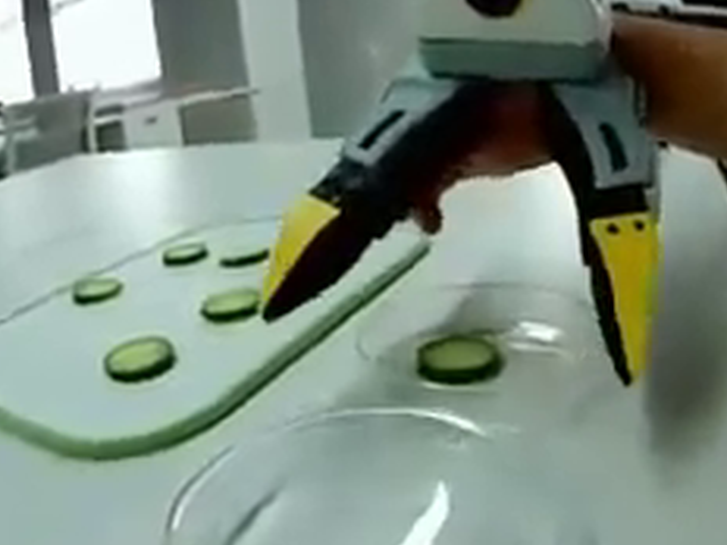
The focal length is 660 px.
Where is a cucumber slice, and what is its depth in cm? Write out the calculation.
Pixel: (449, 361)
Edges: (418, 360), (502, 360)
Apparent size = 502 - 418 = 84 px
Actual size ≈ 3.3 cm
Distance from the camera = focal length * actual size / apparent size = 660 * 3.3 / 84 = 25.9 cm
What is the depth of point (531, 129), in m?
0.27
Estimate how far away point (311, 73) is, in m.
5.14
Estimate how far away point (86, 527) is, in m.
0.18
